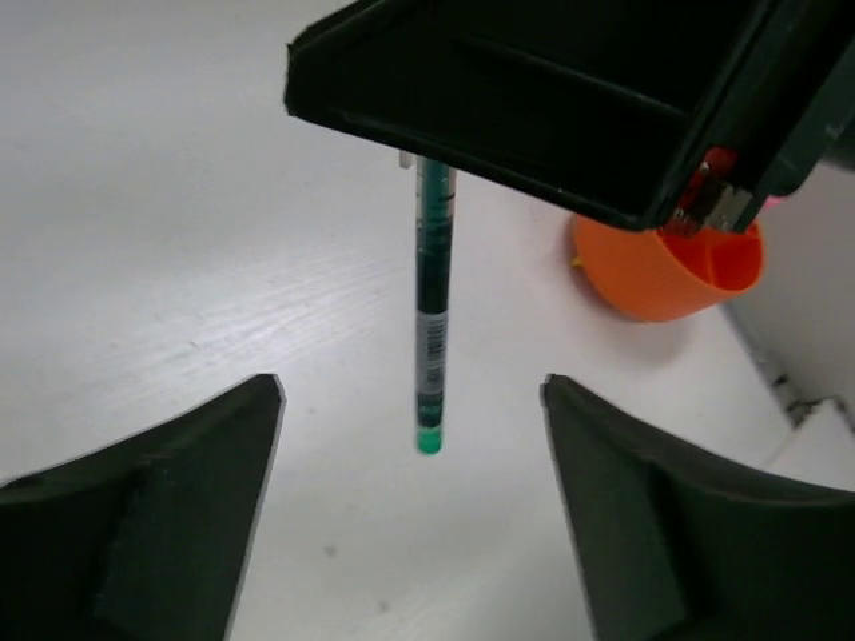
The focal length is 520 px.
| jaw tip to the thin green pen near <434, 183> distance | 5.6 cm |
